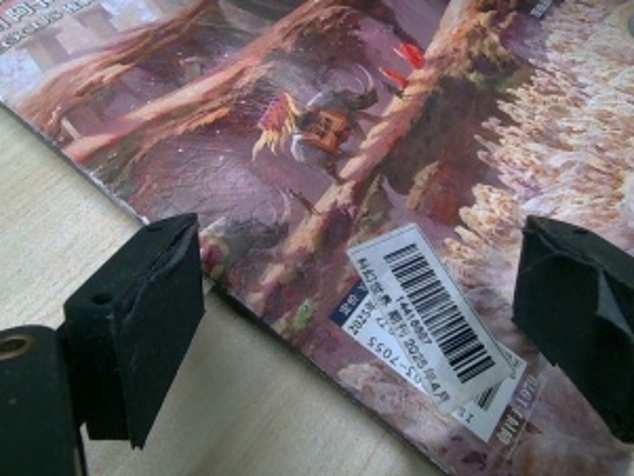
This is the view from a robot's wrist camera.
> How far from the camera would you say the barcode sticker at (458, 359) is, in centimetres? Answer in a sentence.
The z-distance from the camera to the barcode sticker at (458, 359) is 9.8 cm.
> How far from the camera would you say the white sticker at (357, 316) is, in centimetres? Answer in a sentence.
The z-distance from the camera to the white sticker at (357, 316) is 10.0 cm.
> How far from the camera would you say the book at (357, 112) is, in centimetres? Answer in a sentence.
The z-distance from the camera to the book at (357, 112) is 12.8 cm.
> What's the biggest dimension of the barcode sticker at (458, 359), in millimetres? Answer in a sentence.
Taking its longest dimension, the barcode sticker at (458, 359) measures about 41 mm.
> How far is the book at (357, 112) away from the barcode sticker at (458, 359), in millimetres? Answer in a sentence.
The distance from the book at (357, 112) to the barcode sticker at (458, 359) is 70 mm.
